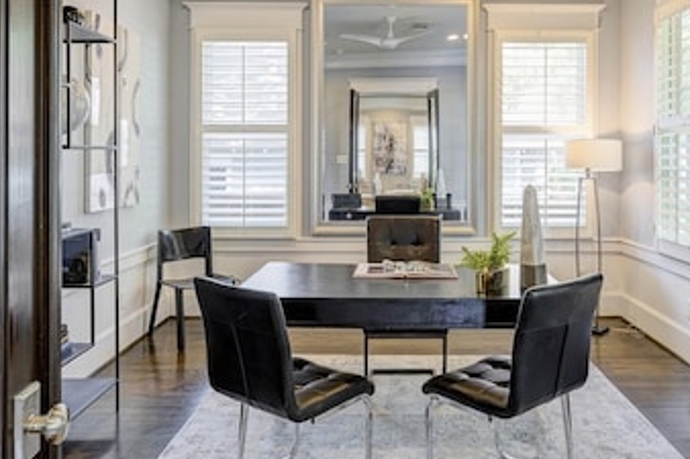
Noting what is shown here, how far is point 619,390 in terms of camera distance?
3469 millimetres

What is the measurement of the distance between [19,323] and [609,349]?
401 centimetres

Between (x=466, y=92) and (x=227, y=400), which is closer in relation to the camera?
(x=227, y=400)

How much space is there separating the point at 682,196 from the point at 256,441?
294cm

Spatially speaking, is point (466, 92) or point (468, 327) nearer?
point (468, 327)

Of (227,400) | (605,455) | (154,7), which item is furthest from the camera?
(154,7)

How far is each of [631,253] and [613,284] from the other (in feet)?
1.10

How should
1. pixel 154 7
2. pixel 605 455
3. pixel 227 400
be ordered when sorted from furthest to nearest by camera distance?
pixel 154 7, pixel 227 400, pixel 605 455

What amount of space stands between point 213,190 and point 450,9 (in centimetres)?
244

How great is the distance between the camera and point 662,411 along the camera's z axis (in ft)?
10.4

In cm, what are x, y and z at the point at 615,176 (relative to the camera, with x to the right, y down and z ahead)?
(223, -43, 481)

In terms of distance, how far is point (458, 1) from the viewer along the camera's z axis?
4757mm

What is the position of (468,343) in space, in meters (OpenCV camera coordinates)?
(0.88, 0.79, 4.37)

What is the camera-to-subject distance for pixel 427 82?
16.3ft

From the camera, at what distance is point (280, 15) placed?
16.2 ft

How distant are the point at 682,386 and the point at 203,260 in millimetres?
3562

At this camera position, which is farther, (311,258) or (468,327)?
(311,258)

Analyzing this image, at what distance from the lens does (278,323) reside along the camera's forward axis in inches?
86.1

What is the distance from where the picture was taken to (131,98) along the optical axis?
4.37m

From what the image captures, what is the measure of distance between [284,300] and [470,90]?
112 inches

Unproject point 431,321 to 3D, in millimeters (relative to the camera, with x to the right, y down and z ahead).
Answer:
(389, 391, 2719)

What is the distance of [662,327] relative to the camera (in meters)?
4.17

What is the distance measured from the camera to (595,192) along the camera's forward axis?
4.77 m
